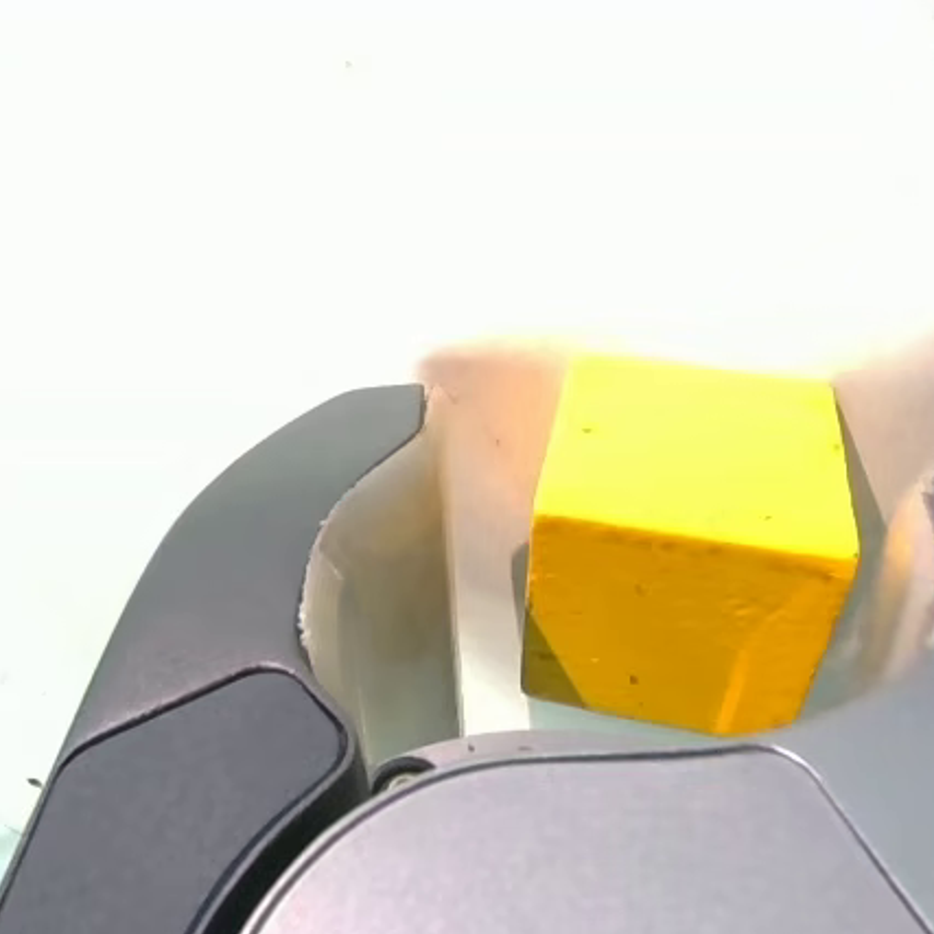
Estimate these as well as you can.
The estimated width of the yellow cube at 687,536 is 3.8 cm.
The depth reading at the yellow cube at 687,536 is 10.1 cm.
